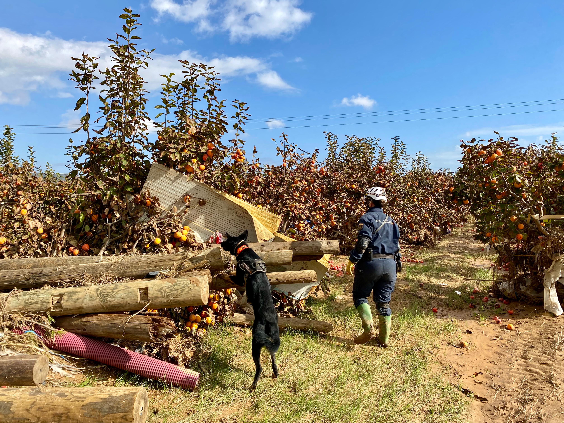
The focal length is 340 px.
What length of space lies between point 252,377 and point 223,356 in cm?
49

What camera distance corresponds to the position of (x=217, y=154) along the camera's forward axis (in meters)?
4.73

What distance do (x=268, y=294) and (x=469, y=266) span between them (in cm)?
733

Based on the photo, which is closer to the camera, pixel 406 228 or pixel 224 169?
pixel 224 169

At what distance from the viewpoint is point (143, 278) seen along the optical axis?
3551 millimetres

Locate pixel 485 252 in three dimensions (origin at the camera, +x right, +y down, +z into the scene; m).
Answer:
(6.07, 1.21, 10.16)

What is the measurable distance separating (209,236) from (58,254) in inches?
71.3

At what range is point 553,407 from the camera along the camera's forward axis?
10.3ft

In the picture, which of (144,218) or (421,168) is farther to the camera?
(421,168)

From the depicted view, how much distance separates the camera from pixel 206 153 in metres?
4.63

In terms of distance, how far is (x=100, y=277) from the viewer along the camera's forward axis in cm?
349

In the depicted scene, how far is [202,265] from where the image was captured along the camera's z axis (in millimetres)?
3424

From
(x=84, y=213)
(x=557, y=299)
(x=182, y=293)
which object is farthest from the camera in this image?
(x=557, y=299)

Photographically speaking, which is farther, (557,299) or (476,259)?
(476,259)

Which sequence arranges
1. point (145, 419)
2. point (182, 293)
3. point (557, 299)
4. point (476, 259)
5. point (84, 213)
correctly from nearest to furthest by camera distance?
point (145, 419) < point (182, 293) < point (84, 213) < point (557, 299) < point (476, 259)

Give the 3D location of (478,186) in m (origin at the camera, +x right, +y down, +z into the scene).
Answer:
(3.27, -0.42, 5.68)

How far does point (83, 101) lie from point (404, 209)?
8793 millimetres

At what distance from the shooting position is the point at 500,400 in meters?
3.30

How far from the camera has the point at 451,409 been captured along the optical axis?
3102 millimetres

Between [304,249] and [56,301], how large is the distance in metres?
2.53

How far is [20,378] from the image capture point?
7.17 ft

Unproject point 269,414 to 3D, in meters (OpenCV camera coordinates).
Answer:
(-0.10, 1.74, 2.92)

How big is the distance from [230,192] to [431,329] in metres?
3.50
